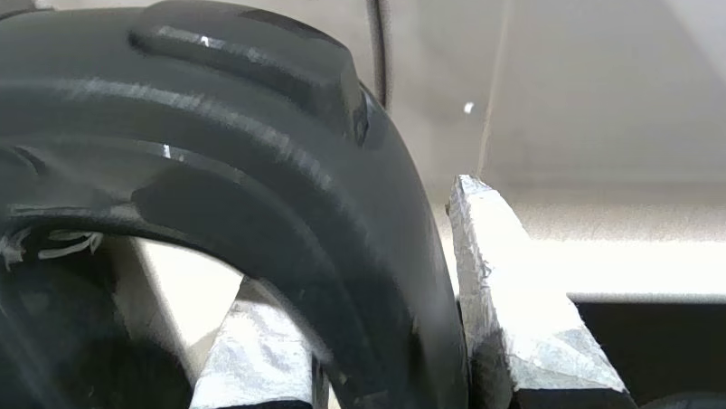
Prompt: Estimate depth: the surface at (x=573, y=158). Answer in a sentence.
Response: The depth of the surface at (x=573, y=158) is 43.1 cm.

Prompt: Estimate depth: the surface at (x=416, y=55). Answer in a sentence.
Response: The depth of the surface at (x=416, y=55) is 37.8 cm.

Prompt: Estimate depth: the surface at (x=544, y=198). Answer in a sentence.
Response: The depth of the surface at (x=544, y=198) is 45.9 cm.

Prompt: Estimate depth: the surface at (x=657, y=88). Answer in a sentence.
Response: The depth of the surface at (x=657, y=88) is 39.0 cm.

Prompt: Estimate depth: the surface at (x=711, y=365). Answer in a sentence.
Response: The depth of the surface at (x=711, y=365) is 40.7 cm.

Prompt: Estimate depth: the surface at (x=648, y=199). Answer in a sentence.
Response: The depth of the surface at (x=648, y=199) is 45.6 cm.

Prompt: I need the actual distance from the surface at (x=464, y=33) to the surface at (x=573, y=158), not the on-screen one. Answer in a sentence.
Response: In the real scene, the surface at (x=464, y=33) and the surface at (x=573, y=158) are separated by 13.1 cm, point to point.

